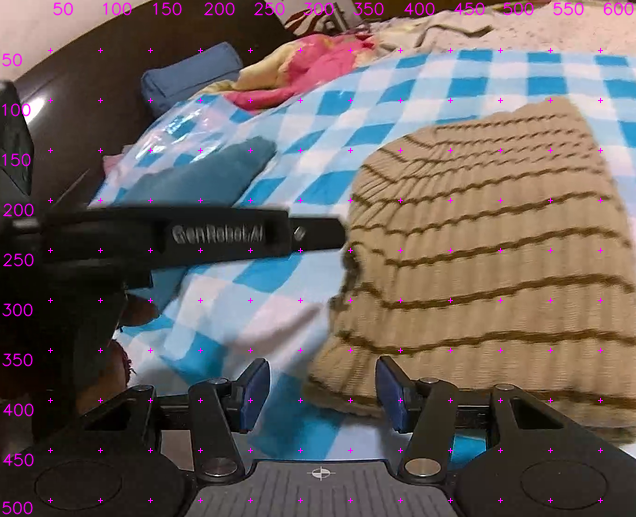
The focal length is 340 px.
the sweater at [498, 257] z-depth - 0.155 m
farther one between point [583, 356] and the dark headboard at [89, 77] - the dark headboard at [89, 77]
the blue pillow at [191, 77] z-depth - 0.939 m
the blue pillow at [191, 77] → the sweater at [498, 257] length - 1.087 m
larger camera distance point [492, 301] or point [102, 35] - point [102, 35]
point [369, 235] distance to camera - 0.207 m
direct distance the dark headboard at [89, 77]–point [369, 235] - 1.108 m
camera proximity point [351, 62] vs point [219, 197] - point [219, 197]
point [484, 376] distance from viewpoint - 0.124 m
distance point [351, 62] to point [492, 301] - 0.818 m
